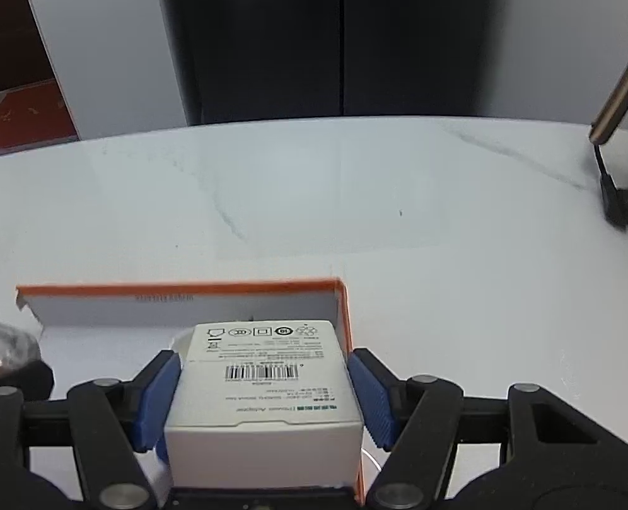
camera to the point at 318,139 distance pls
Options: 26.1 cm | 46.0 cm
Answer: 46.0 cm
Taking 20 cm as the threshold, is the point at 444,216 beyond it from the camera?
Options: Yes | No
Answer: Yes
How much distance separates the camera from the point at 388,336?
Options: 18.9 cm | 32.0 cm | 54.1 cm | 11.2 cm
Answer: 32.0 cm
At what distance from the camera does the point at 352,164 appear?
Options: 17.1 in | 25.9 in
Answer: 17.1 in
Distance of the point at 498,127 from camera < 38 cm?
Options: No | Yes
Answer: No
